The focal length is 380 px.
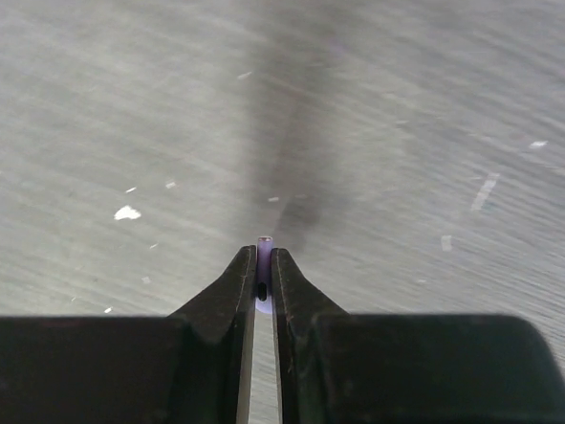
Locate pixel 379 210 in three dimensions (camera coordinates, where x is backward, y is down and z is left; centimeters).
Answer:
(-15.9, -0.1, -4.1)

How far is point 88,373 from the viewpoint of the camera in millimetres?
30

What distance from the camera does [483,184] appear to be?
0.497ft

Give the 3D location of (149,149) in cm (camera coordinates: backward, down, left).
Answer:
(-15.3, -2.6, 5.5)

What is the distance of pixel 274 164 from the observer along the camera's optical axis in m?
0.15

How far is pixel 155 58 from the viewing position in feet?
0.45

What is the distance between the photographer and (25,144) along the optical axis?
154 mm

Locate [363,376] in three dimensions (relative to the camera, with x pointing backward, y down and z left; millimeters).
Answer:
(-31, 13, -7)

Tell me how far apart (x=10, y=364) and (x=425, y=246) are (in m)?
0.16

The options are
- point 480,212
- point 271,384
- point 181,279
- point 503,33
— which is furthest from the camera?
point 271,384

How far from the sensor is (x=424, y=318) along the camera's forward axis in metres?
0.03

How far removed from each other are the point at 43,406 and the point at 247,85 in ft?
0.42

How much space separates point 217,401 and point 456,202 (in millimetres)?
131

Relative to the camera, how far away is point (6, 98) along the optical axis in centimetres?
14.6

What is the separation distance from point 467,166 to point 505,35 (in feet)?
0.15

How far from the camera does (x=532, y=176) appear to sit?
149 millimetres

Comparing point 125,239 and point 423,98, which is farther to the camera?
point 125,239

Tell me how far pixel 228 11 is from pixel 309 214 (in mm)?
84

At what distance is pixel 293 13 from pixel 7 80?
0.11 meters

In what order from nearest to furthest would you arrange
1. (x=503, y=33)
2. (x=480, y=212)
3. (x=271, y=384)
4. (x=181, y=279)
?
(x=503, y=33)
(x=480, y=212)
(x=181, y=279)
(x=271, y=384)

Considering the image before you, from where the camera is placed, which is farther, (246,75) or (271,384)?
(271,384)

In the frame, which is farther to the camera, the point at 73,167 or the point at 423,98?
the point at 73,167

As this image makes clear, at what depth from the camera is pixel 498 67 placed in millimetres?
131
